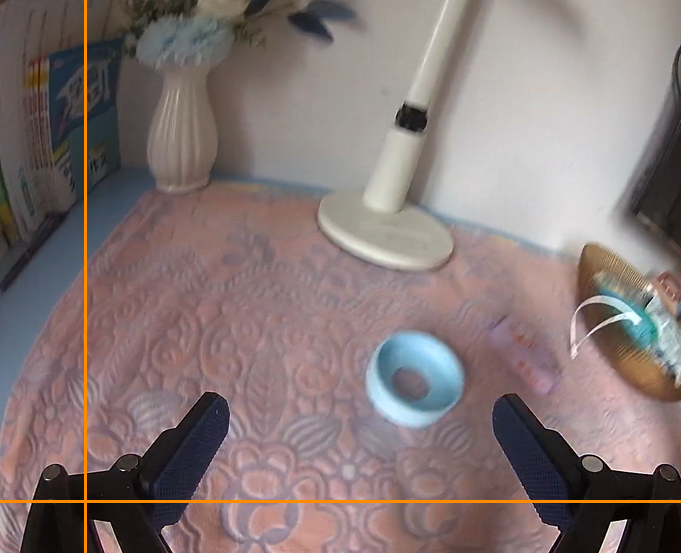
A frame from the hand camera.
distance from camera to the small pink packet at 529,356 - 0.313 m
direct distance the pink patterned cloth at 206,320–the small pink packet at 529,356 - 0.342 m
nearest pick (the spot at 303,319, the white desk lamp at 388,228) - the spot at 303,319
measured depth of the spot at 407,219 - 0.426 m
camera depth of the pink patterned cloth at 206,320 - 0.249 m
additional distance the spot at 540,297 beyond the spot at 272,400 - 0.215 m
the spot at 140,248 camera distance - 0.296 m
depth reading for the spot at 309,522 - 0.149 m
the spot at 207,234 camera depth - 0.343 m
